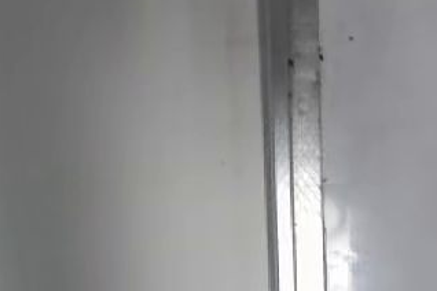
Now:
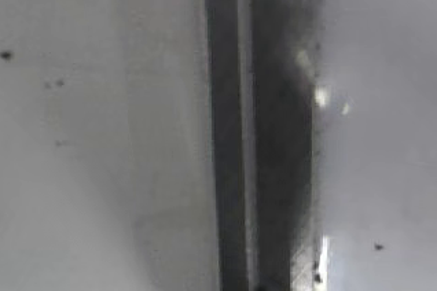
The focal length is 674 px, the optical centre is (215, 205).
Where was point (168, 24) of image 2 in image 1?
out of view
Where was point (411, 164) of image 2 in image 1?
[372, 5]
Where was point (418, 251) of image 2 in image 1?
[378, 56]
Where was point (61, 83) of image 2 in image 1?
out of view
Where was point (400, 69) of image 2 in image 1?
out of view
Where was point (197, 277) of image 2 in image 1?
[262, 71]
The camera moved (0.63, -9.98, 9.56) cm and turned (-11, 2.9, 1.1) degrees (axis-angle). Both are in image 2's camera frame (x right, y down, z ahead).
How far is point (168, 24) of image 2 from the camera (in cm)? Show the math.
Match in image 1: out of view, so can't triangulate
Estimated depth ≈ 10.0 cm
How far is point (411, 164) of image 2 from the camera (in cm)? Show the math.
Match in image 1: (372, 5)
Lens distortion: small
Corrected for the turn = (372, 5) rotated by (11, -2.9, -1.1) degrees = (342, -146)
Parallax in y = -146 - 164 = -310 px
Pixels from centre = -146 - 205 = -351 px
Depth = (focal length * move down - pixels from centre * move ahead) / parallax = (674 * (-9.98) - (-351) * 9.56) / (-310) = (-6726.52 - (-3355.56)) / (-310) = -3370.96 / (-310) = 10.9 cm
